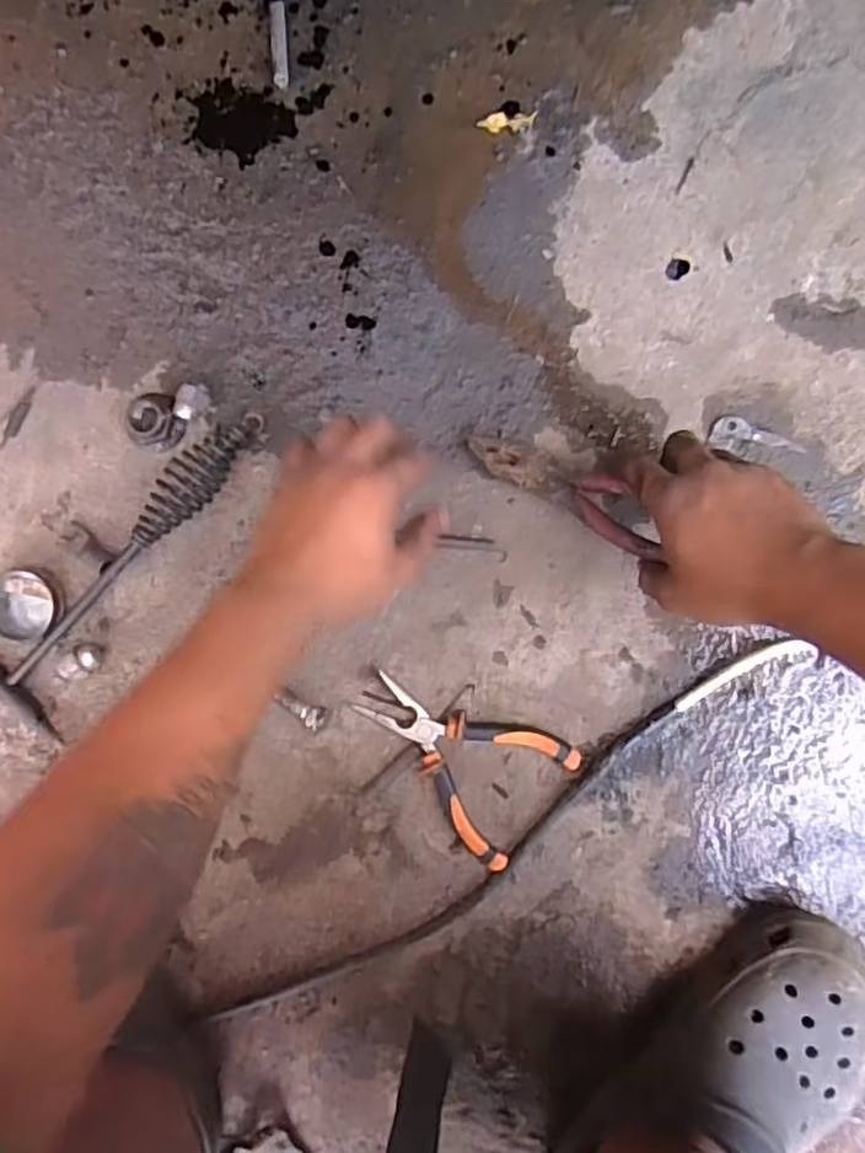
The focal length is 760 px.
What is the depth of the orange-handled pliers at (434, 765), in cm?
50.9
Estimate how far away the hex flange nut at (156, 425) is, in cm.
52.1
